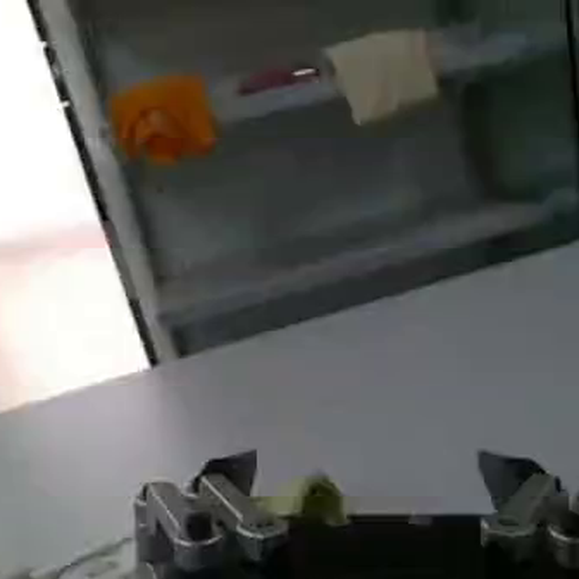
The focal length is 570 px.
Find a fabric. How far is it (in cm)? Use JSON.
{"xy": [379, 62], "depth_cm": 113.3}
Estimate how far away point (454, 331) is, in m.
0.538
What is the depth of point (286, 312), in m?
1.569
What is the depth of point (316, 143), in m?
1.494
